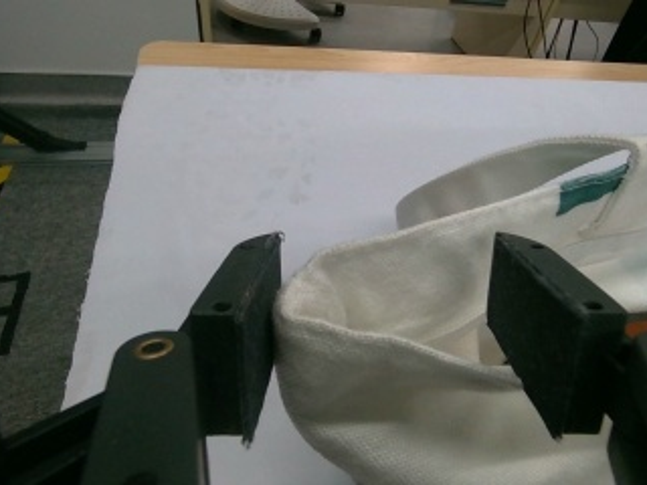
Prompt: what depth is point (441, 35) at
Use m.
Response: 2.048 m

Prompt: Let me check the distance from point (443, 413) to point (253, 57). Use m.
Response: 0.445 m

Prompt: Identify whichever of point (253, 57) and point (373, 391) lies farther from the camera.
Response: point (253, 57)

